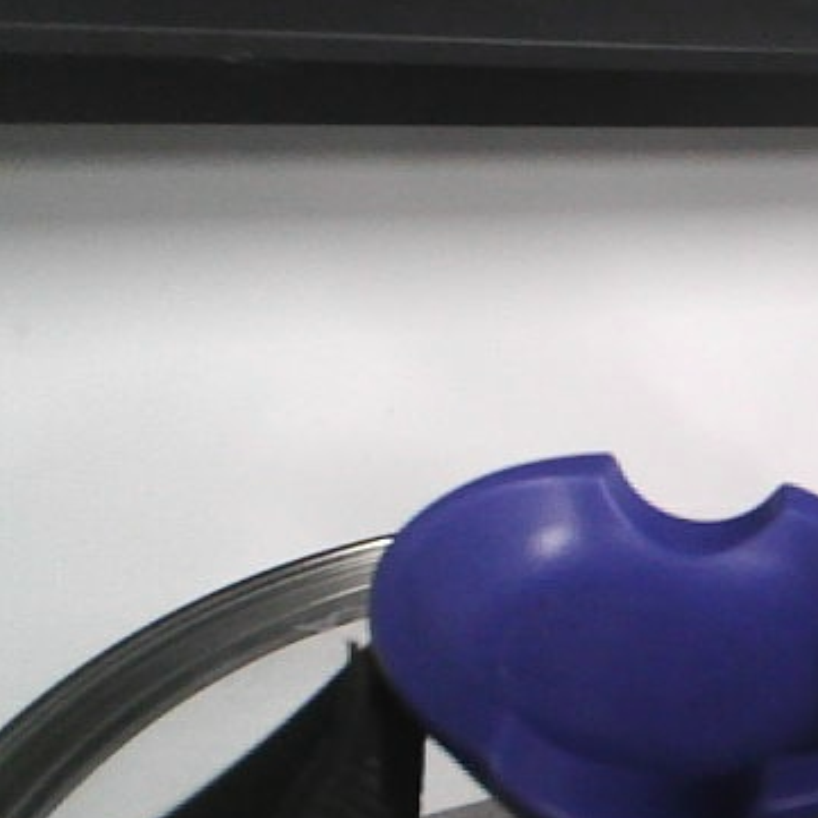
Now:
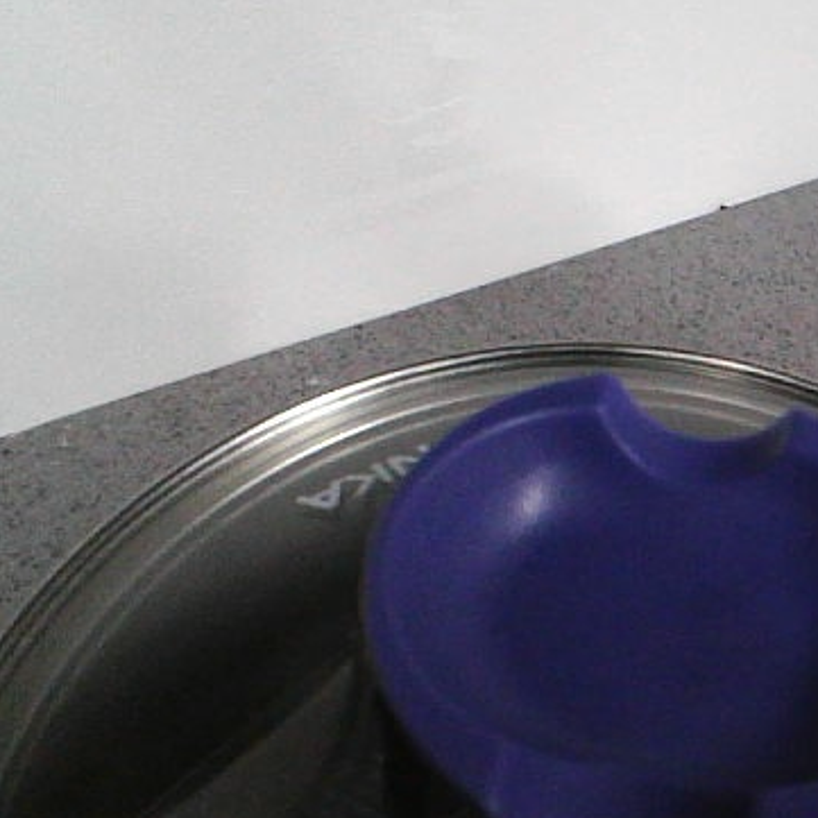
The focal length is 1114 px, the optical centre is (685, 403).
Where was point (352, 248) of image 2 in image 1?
hidden
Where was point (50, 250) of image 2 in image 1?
hidden
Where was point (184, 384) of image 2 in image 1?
hidden
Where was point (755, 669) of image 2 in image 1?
moved
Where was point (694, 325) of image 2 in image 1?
out of view
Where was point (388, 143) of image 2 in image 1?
hidden
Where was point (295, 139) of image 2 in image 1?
hidden
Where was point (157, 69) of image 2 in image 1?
hidden
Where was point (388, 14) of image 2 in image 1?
hidden
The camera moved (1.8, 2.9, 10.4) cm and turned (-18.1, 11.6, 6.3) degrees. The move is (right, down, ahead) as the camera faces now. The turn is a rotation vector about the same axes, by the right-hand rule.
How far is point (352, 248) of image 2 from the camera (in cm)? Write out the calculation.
Same point in image 1: hidden, so can't triangulate
Depth ≈ 39.5 cm
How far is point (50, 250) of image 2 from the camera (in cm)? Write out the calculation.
Same point in image 1: hidden, so can't triangulate
Depth ≈ 32.9 cm
